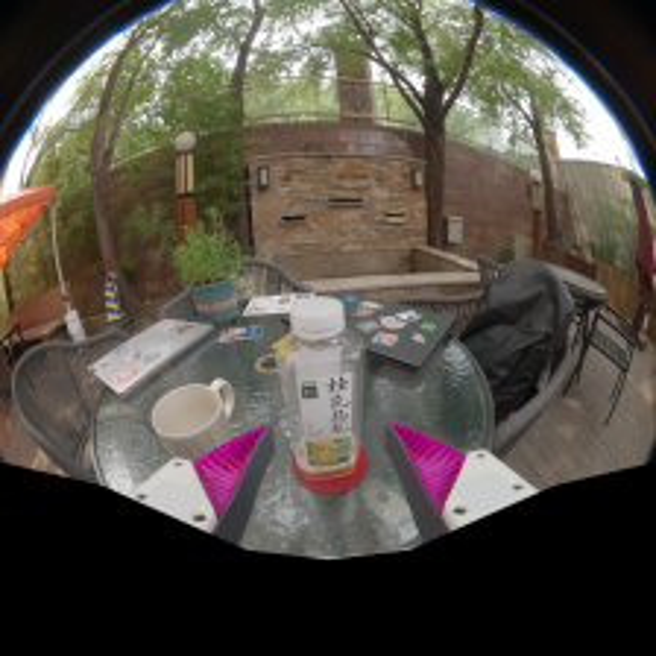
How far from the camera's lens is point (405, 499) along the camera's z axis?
0.700 feet

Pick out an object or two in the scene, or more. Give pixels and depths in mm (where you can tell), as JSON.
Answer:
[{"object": "plastic bottle", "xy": [326, 405], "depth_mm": 181}, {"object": "white cup", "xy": [185, 414], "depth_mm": 266}, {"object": "potted plant", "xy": [212, 270], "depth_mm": 601}, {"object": "dark chair", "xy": [528, 329], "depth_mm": 461}, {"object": "closed laptop", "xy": [147, 352], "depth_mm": 474}, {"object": "round glass table", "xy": [440, 396]}]

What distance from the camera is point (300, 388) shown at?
0.563 ft

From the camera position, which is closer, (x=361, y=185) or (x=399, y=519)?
(x=399, y=519)

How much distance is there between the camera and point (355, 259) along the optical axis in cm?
354.7

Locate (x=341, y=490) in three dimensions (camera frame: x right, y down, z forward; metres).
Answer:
(0.012, 0.173, 0.229)

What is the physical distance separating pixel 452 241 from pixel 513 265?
3.587 metres

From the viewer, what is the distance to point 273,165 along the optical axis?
9.268 feet

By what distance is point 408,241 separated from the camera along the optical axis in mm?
3565

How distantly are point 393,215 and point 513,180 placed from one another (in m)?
2.801

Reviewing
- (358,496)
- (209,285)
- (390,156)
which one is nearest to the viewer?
(358,496)

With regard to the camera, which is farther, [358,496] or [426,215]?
[426,215]

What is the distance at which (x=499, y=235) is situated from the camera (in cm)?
364.4

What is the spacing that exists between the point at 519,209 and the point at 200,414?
5493 mm

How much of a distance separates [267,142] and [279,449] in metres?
3.612

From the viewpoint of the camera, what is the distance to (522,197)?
3340mm

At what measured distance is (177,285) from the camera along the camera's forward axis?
9.118 ft

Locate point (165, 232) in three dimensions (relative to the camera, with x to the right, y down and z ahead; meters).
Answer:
(-1.770, -1.011, 2.201)
